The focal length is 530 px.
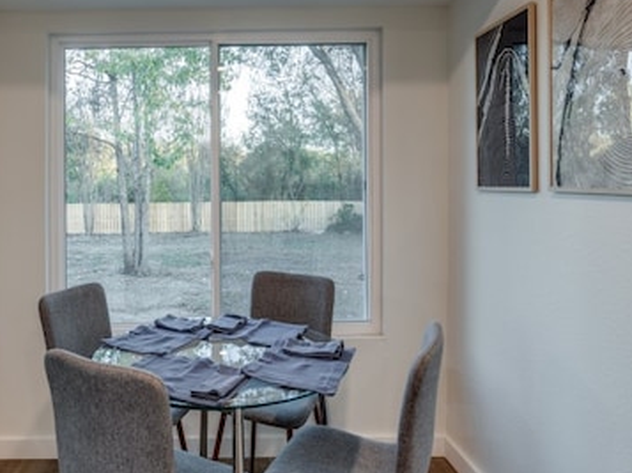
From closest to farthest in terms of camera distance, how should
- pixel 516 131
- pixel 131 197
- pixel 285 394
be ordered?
pixel 285 394 → pixel 516 131 → pixel 131 197

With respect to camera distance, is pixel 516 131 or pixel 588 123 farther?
pixel 516 131

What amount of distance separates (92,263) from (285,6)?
1.68 metres

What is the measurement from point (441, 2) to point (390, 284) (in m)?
1.44

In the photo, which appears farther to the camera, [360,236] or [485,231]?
[360,236]

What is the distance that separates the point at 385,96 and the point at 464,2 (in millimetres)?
558

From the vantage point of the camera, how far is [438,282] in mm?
2935

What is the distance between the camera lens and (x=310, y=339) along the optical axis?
2.22 metres

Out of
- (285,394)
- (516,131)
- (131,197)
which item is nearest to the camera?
(285,394)

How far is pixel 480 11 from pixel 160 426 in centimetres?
214

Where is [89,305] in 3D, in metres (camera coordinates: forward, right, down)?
(2.26, -1.00, 0.31)

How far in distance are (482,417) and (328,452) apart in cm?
95

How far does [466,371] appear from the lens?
273 centimetres

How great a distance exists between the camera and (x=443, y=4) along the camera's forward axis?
2747 mm

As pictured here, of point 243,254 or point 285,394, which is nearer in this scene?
point 285,394

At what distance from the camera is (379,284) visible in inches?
115

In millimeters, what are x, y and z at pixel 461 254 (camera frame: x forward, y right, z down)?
(2768, 670, 68)

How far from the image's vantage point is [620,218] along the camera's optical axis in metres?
1.69

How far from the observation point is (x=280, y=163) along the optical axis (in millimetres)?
2829

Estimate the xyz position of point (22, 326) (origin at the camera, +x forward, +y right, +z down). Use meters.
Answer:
(2.56, -1.49, 0.46)

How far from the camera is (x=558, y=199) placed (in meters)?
1.97

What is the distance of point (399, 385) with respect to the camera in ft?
9.70

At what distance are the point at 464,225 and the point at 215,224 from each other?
1.22 m
